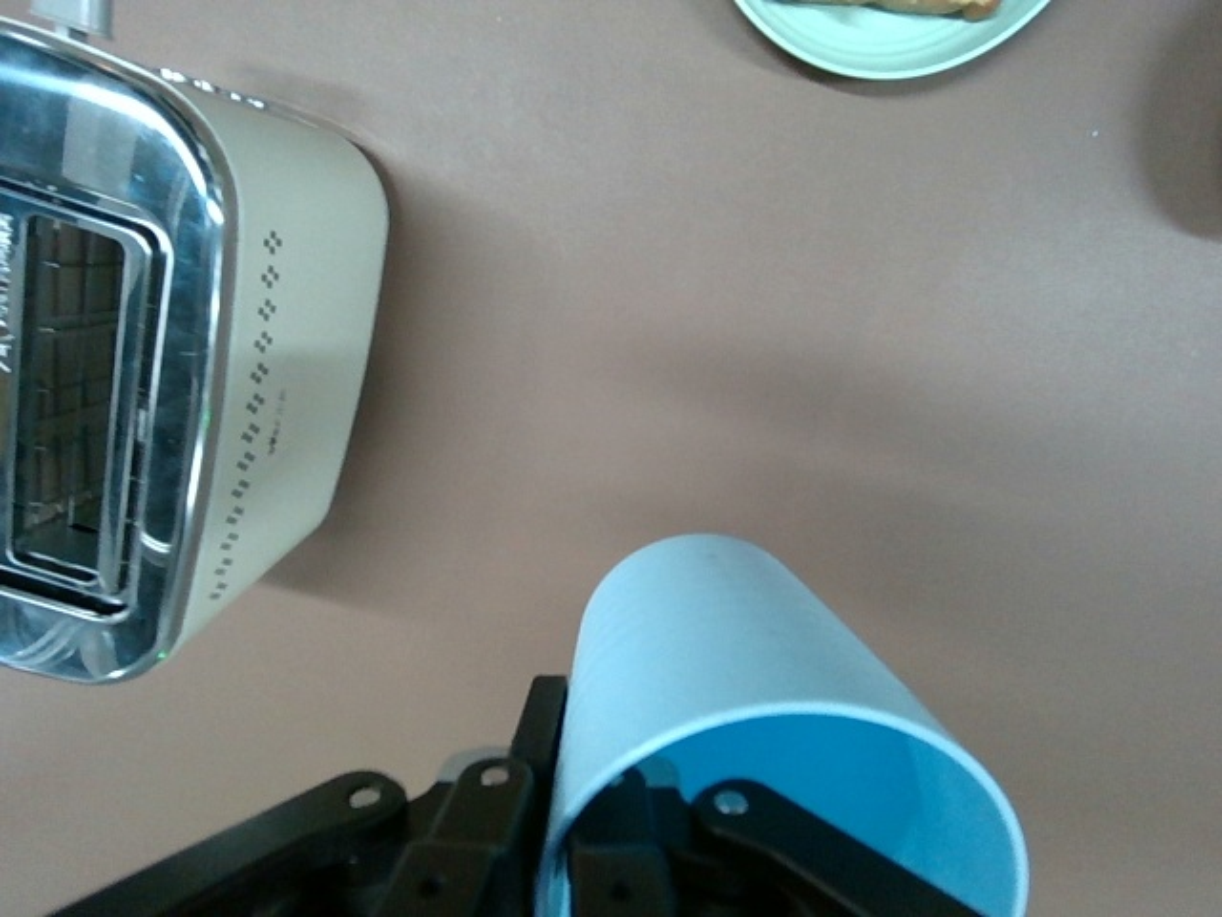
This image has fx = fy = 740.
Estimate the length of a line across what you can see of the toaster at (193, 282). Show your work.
Actual span ~ 22.2 cm
Endpoints: (193, 81), (193, 631)
Apparent span = 631 - 81 = 550 px
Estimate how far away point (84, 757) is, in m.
0.546
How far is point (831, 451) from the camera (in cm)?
44.8
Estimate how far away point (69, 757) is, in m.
0.546
